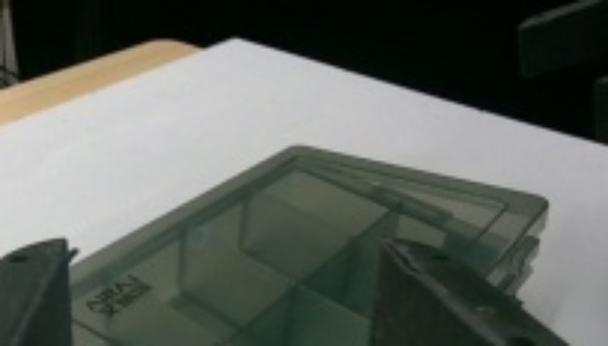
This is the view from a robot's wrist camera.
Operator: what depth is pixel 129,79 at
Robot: Approx. 54.8cm.
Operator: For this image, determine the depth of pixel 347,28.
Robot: Approx. 100.7cm.
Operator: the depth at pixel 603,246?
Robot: Approx. 41.6cm.
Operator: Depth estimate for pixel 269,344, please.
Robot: Approx. 26.5cm.
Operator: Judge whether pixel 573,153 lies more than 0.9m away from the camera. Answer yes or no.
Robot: No.
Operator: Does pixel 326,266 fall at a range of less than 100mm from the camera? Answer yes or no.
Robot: No.
